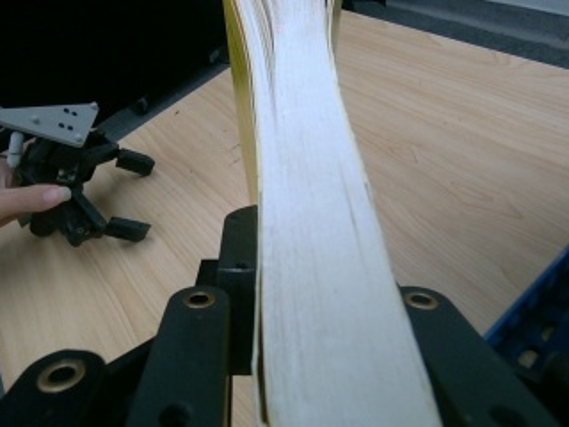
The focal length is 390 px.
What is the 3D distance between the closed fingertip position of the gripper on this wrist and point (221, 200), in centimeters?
29.0

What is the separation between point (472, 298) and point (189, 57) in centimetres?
157.4

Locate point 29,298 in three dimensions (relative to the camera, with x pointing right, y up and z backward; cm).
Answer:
(-25.6, -8.5, -36.6)

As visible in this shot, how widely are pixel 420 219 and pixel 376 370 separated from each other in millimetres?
293

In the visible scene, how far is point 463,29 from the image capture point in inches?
59.50

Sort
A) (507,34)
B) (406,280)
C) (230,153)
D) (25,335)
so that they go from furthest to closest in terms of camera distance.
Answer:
(507,34), (230,153), (25,335), (406,280)

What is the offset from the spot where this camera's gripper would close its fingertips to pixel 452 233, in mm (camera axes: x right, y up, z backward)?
(134, -10, -208)

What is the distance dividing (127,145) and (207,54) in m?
1.306

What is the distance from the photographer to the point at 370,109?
0.432 meters

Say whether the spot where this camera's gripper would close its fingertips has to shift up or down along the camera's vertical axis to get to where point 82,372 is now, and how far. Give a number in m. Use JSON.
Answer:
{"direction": "down", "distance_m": 0.019}

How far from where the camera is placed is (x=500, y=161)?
1.164 feet

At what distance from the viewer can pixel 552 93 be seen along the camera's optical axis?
0.392 meters

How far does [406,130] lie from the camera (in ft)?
1.319

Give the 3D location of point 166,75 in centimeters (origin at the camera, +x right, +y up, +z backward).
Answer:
(-48.7, 56.7, -155.0)

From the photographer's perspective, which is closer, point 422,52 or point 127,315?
point 127,315

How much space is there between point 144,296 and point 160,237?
64mm

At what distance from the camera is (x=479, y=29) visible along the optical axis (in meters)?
1.491

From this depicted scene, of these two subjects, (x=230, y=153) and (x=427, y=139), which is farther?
(x=230, y=153)

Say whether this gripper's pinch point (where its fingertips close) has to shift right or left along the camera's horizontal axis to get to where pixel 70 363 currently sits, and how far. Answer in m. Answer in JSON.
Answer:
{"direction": "left", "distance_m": 0.035}

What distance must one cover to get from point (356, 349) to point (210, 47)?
1.767 m

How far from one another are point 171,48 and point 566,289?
5.108 ft

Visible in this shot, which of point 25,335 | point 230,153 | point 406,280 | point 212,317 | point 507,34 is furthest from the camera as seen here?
point 507,34

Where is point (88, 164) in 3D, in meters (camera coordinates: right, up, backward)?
(-0.203, 0.051, -0.384)

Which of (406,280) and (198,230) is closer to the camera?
(406,280)

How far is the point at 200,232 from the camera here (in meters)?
0.375

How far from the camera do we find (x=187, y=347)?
0.062m

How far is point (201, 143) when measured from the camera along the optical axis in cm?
45.8
